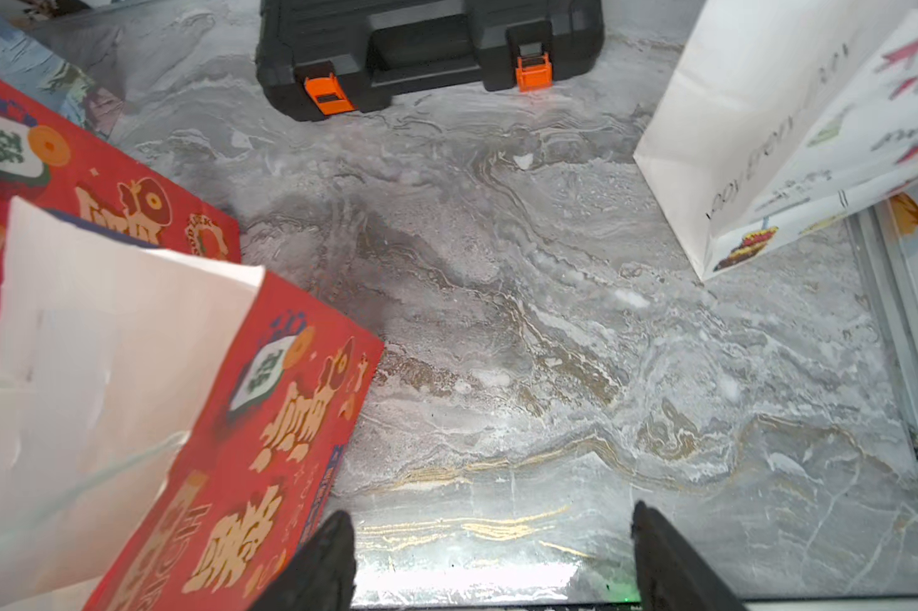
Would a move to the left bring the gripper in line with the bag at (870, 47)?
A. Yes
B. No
B
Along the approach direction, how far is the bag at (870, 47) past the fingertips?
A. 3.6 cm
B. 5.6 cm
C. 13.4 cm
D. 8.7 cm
C
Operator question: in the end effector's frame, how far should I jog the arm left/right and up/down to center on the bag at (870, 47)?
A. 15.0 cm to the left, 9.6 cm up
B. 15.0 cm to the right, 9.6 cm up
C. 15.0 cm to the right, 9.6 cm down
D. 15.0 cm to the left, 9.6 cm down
B
